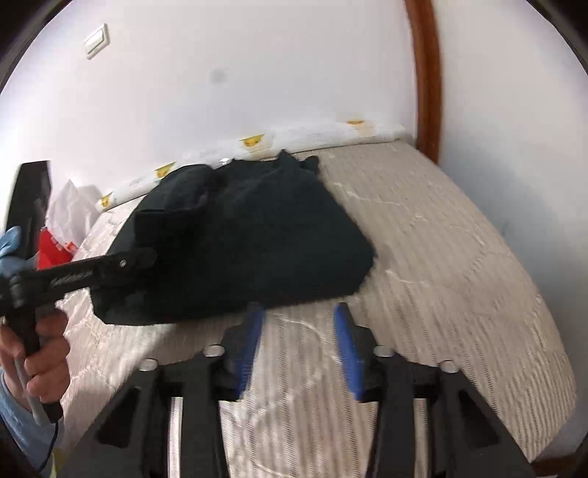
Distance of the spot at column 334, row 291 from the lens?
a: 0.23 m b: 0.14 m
a: 0.23 m

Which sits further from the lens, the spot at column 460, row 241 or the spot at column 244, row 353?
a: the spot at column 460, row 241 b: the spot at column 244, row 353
a: the spot at column 460, row 241

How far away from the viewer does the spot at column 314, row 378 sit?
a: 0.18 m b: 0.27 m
a: 0.18 m

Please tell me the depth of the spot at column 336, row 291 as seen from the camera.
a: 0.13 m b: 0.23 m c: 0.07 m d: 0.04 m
b: 0.23 m

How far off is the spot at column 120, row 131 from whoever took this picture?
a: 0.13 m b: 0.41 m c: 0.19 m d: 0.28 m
b: 0.41 m

